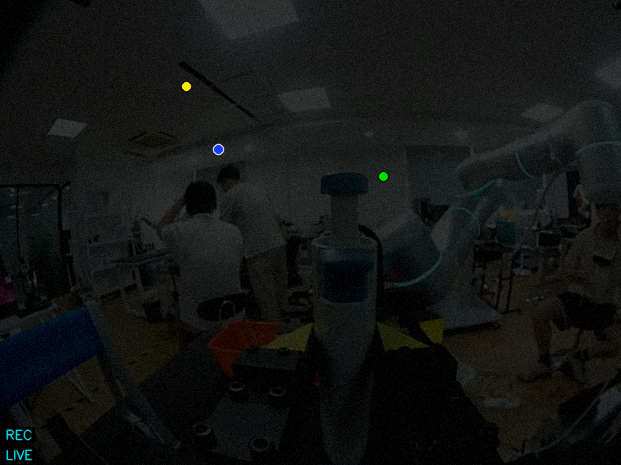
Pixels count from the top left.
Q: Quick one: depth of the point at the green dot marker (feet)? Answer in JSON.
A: {"value_ft": 17}
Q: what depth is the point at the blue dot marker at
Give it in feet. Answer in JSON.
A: {"value_ft": 14}
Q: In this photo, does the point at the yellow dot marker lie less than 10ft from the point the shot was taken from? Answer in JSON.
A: {"value": true}
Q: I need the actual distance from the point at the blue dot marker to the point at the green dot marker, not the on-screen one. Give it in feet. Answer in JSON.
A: {"value_ft": 11}
